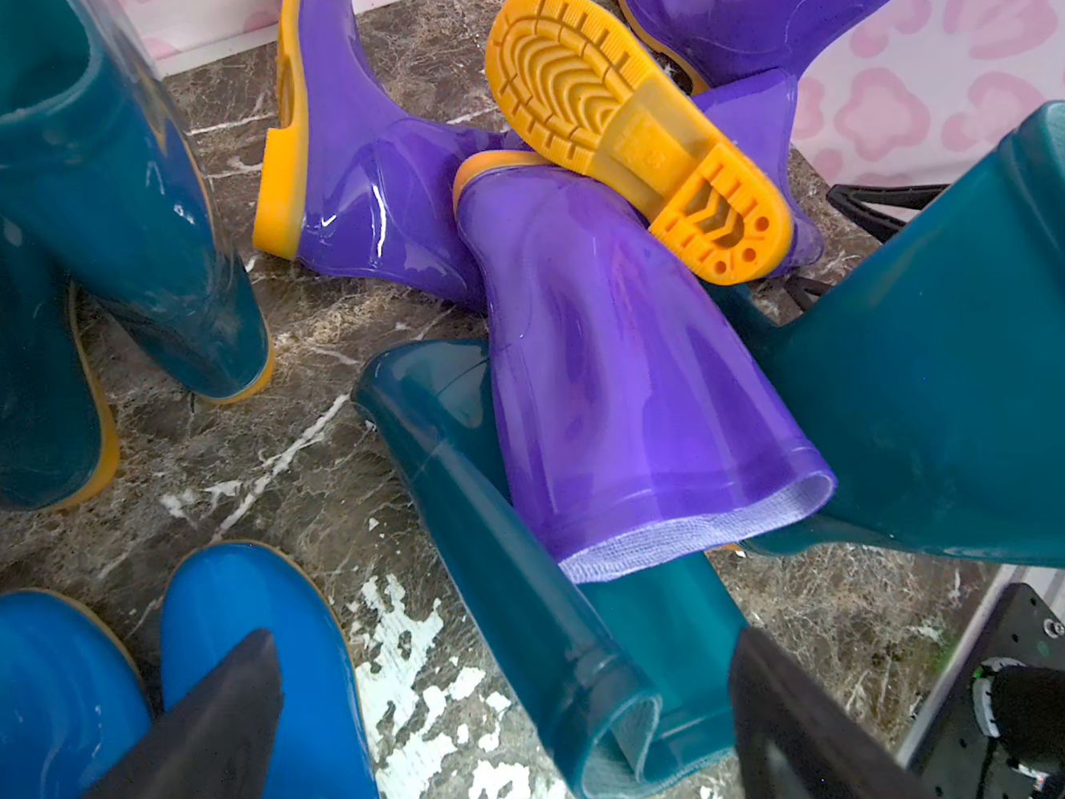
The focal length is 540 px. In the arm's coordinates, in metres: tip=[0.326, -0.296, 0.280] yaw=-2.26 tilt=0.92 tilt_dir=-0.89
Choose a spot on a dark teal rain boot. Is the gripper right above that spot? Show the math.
Dark teal rain boot: at (67, 133)
Going straight down, the gripper lands at: (390, 623)
Offset right in the image ≈ -0.097 m
Offset up in the image ≈ 0.097 m
Image right, in the arm's axes = (cos(yaw), sin(yaw)) = (cos(-2.26), sin(-2.26)) = (-0.636, -0.772)
Image up, in the arm's axes = (-sin(yaw), cos(yaw)) = (0.772, -0.636)
Move = offset right × image right + offset up × image up = -0.097 × (-0.636, -0.772) + 0.097 × (0.772, -0.636) = (0.137, 0.013) m
New position = tip + move = (0.326, -0.296) + (0.137, 0.013) = (0.463, -0.283) m
Length of the move = √(0.137² + 0.013²) = 0.138 m
Lined up (within 0.02 m)? 0.138 ≥ 0.02, so no
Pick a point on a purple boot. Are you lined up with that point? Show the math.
Purple boot: at (661, 460)
Going straight down, the gripper lands at: (390, 623)
Offset right in the image ≈ 0.109 m
Offset up in the image ≈ 0.067 m
Image right, in the arm's axes = (cos(yaw), sin(yaw)) = (cos(-2.26), sin(-2.26)) = (-0.636, -0.772)
Image up, in the arm's axes = (-sin(yaw), cos(yaw)) = (0.772, -0.636)
Move = offset right × image right + offset up × image up = 0.109 × (-0.636, -0.772) + 0.067 × (0.772, -0.636) = (-0.018, -0.127) m
New position = tip + move = (0.326, -0.296) + (-0.018, -0.127) = (0.308, -0.423) m
Length of the move = √((-0.018)² + (-0.127)²) = 0.128 m
Lined up (within 0.02 m)? 0.128 ≥ 0.02, so no
